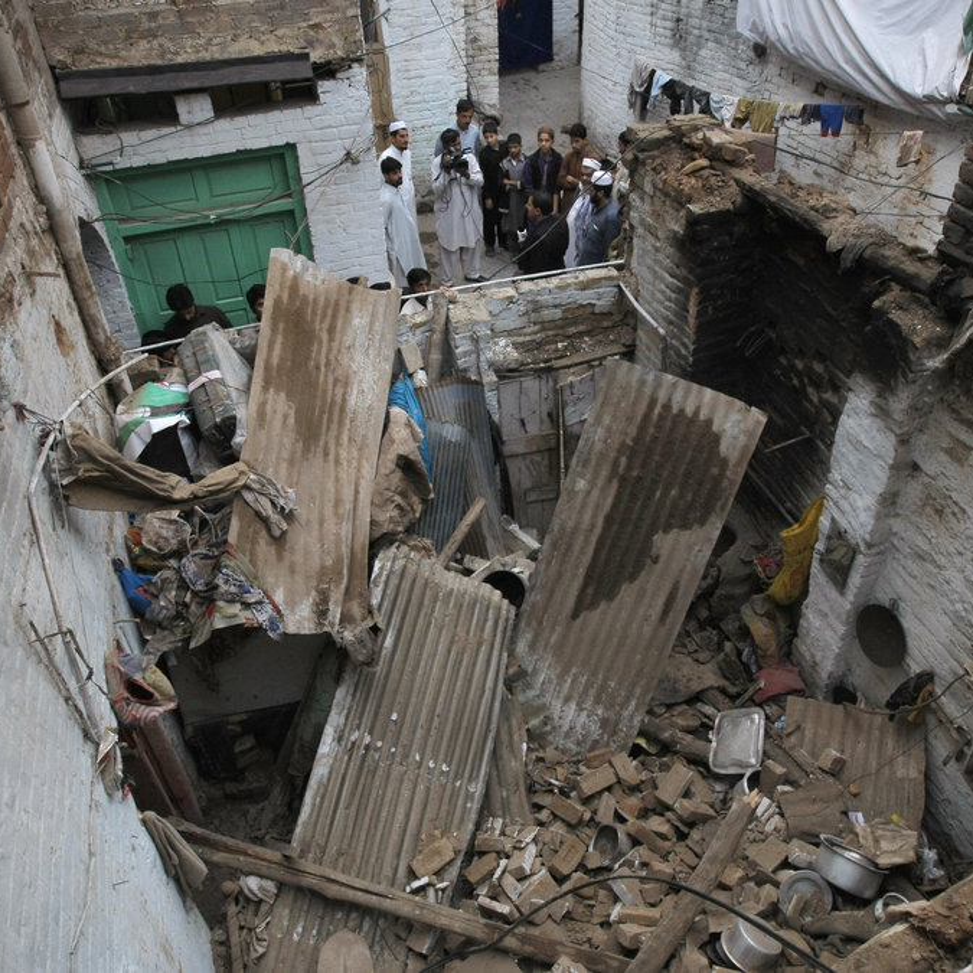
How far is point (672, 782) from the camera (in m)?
4.69
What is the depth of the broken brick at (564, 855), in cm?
438.7
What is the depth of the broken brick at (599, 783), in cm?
476.6
